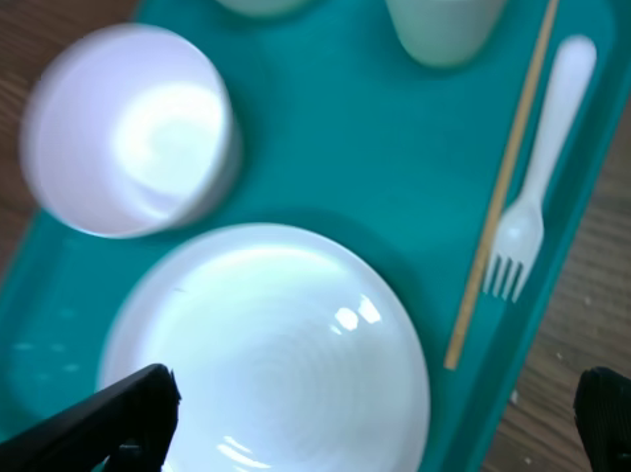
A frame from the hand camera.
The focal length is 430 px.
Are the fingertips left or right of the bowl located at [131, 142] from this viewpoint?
right
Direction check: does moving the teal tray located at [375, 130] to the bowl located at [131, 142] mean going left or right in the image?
left
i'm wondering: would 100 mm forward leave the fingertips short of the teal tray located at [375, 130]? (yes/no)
yes
